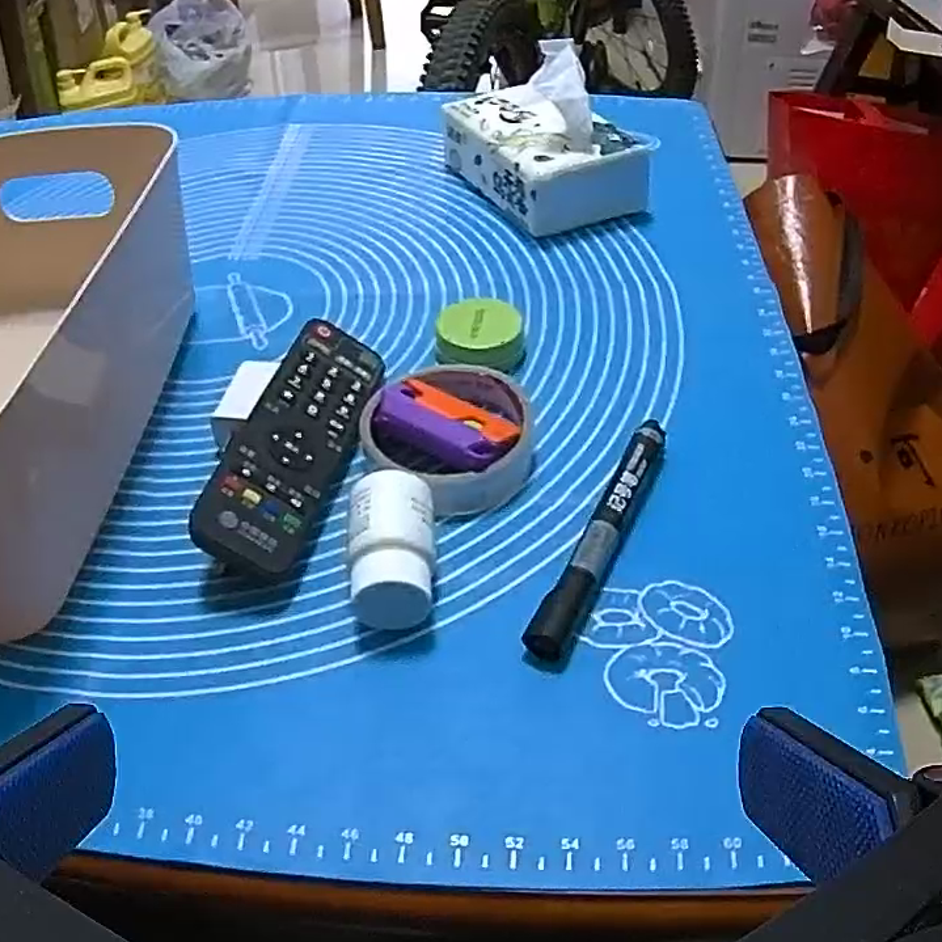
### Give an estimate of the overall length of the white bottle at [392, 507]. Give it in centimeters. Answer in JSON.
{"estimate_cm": 6.7}

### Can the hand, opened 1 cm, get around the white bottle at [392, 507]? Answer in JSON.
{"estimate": false}

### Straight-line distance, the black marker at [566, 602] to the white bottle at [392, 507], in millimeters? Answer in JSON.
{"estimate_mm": 80}

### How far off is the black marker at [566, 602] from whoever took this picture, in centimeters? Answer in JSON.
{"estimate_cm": 39.2}

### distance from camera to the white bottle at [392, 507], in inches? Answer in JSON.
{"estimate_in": 15.7}

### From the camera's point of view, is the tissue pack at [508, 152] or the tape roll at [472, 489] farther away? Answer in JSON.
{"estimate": "tissue pack"}

